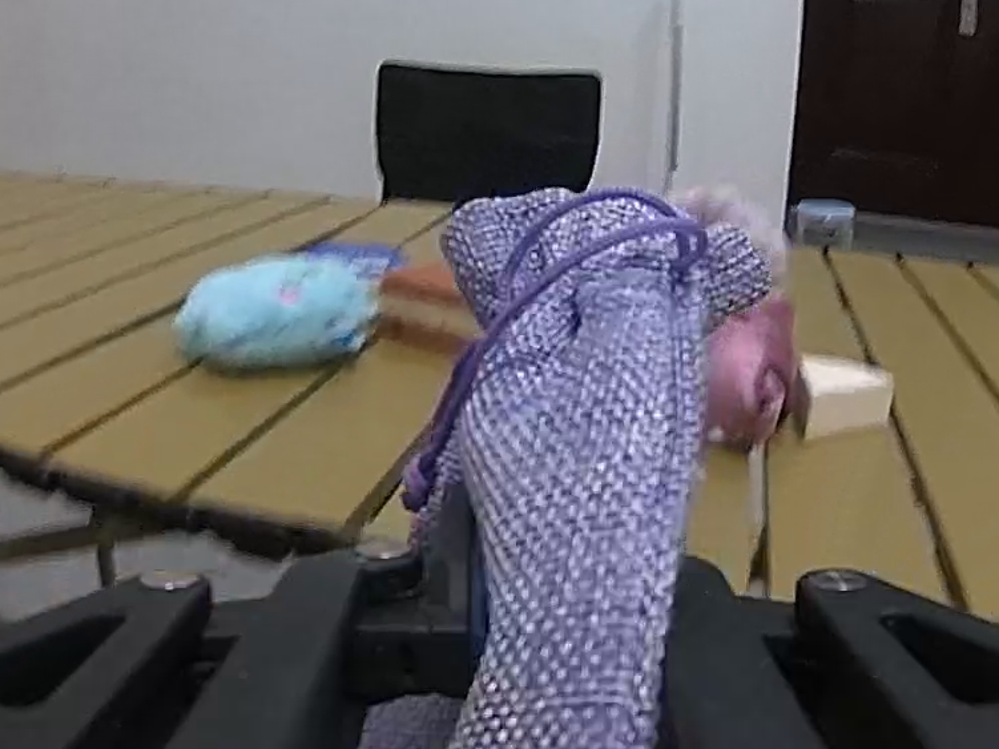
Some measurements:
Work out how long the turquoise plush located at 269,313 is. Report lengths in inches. 3.4 inches
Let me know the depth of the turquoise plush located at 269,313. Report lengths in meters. 0.401 meters
